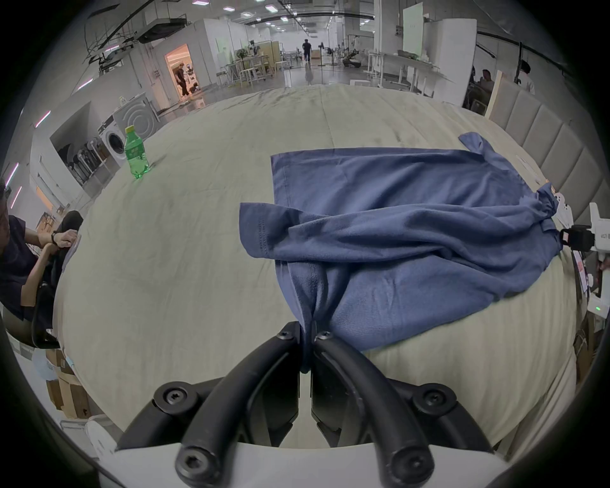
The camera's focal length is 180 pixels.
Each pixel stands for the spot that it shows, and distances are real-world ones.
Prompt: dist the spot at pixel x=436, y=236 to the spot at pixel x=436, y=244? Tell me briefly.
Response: Estimated: 0.8 centimetres.

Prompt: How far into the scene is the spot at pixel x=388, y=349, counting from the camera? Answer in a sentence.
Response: The camera is 12.5 centimetres from the spot at pixel x=388, y=349.

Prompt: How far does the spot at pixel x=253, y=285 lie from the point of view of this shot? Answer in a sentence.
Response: It's about 16.6 centimetres away.

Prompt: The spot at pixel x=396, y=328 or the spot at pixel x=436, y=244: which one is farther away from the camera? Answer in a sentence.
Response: The spot at pixel x=436, y=244 is more distant.

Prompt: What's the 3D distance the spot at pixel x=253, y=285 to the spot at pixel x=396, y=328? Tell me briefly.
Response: Close to 13.4 centimetres.

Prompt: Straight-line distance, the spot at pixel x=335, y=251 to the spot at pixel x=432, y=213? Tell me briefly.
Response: roughly 9.9 centimetres

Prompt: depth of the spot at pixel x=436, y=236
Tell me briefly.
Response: Somewhere near 14.3 centimetres.

